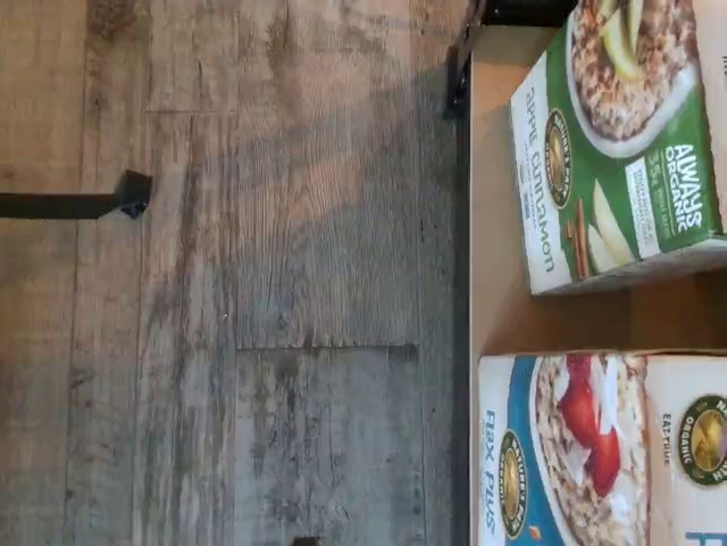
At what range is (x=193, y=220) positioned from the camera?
0.507 metres

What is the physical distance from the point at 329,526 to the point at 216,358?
14.2 centimetres

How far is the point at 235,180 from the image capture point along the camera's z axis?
1.677 ft

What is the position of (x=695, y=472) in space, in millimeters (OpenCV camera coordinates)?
(103, 60, 220)

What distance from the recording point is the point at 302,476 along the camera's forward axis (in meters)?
0.484

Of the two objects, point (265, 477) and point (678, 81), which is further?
point (265, 477)

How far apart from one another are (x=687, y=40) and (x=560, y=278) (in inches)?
6.04

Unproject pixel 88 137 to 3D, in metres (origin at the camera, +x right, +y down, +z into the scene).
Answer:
(-0.213, -0.110, 0.515)

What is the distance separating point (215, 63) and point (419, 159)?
0.172m

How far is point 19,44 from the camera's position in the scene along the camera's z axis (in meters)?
0.523

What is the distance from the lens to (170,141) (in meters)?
0.515

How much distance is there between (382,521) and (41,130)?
1.246ft

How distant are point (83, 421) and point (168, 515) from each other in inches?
3.53

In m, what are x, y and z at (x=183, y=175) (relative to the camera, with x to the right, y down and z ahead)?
(-0.141, -0.081, 0.511)

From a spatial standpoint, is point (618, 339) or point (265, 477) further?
point (265, 477)

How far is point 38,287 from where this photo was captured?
1.637 ft

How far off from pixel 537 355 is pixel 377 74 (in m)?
0.294

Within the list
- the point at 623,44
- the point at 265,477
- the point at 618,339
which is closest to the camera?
the point at 623,44

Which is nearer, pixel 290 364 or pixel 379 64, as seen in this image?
pixel 290 364

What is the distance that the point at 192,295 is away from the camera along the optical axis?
0.499 metres

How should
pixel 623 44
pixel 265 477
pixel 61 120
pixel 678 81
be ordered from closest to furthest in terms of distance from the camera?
1. pixel 678 81
2. pixel 623 44
3. pixel 265 477
4. pixel 61 120

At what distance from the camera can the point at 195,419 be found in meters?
0.488

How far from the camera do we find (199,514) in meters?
0.480
